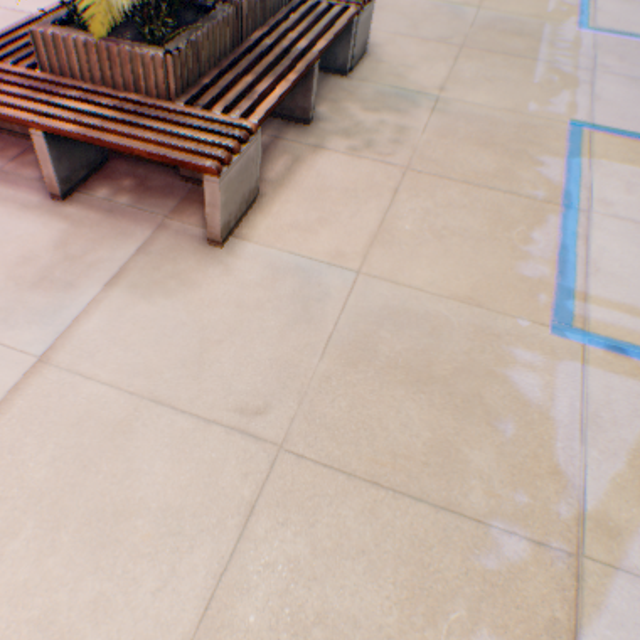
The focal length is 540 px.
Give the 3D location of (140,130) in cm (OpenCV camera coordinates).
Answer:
(-123, -127, 366)

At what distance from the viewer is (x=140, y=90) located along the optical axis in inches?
160

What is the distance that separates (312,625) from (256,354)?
1524 millimetres

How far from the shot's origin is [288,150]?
16.0ft

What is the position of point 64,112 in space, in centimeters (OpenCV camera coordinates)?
(-180, -144, 375)

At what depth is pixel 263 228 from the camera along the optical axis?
407 cm

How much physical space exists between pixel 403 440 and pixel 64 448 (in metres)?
1.77

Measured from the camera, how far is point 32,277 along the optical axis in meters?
3.45

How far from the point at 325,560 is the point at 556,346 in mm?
2049

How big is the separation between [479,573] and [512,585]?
149mm

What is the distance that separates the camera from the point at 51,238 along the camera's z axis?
3.74 metres

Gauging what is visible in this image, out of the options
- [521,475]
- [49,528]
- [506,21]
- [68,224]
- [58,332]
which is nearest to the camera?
[49,528]

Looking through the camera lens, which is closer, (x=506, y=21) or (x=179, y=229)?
(x=179, y=229)

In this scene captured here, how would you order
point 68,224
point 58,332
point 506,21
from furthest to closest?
point 506,21
point 68,224
point 58,332

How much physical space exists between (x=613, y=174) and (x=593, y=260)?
1.36m

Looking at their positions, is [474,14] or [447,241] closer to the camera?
[447,241]

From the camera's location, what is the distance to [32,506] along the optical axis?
2.37 metres

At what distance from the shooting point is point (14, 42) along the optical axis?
4.53 meters

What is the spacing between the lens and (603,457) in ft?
9.72

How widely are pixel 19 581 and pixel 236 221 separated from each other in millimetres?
2702

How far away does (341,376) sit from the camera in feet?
10.3

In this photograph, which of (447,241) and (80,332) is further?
(447,241)

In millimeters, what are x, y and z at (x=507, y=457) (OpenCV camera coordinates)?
(974, 733, 2889)
